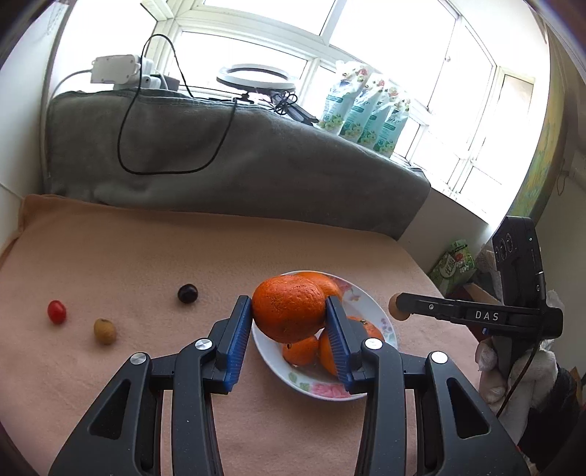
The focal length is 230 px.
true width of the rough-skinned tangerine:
4 cm.
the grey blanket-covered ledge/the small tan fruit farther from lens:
The grey blanket-covered ledge.
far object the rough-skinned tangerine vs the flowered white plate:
The flowered white plate.
